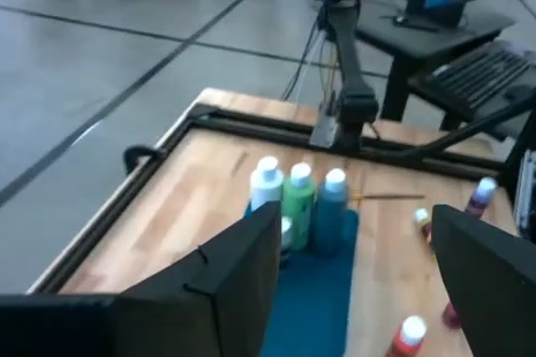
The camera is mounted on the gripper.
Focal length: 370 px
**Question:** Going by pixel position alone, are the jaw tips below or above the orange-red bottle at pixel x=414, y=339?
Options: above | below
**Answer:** above

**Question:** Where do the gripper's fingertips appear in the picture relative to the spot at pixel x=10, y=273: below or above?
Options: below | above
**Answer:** above

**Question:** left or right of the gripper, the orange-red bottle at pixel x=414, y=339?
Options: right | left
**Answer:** right

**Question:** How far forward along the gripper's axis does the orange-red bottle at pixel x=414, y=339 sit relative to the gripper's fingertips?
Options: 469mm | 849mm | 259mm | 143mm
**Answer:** 259mm

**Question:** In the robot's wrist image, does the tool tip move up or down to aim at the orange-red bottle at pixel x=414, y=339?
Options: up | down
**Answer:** down

